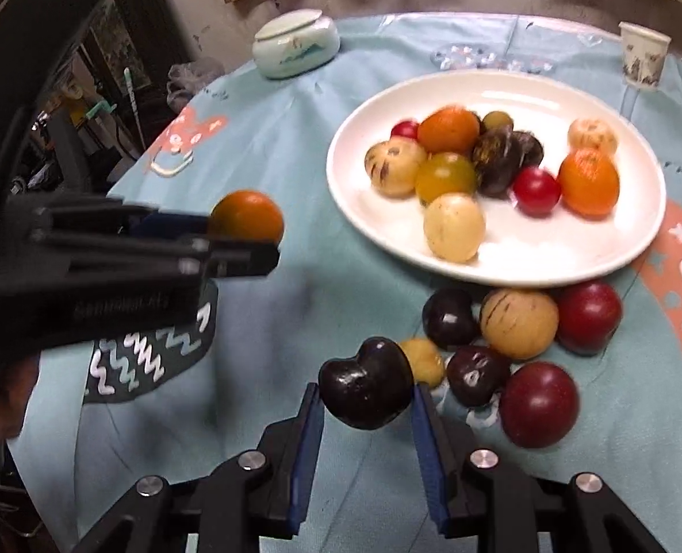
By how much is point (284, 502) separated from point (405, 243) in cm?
17.5

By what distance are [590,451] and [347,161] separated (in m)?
0.251

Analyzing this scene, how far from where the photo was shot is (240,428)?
18.7 centimetres

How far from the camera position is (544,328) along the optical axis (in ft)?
0.474

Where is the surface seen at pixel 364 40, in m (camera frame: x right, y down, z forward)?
(0.029, -0.383, 0.479)

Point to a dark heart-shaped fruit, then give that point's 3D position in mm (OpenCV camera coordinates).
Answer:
(366, 382), at (8, 33, 106)

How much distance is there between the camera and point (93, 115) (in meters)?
1.280

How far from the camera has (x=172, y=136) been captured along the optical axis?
0.422 meters

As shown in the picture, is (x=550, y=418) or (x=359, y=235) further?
(x=359, y=235)

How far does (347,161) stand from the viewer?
0.263m

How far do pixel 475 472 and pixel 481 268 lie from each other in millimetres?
145

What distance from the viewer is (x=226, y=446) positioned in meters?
0.182

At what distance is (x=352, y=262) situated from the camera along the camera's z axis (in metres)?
0.237

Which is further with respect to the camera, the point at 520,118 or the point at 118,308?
the point at 520,118

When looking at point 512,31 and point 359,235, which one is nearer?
point 359,235

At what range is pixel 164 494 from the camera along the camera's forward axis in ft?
0.207

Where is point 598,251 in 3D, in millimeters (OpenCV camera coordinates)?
(157, -19, 176)

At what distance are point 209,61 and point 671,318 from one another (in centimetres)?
128.4
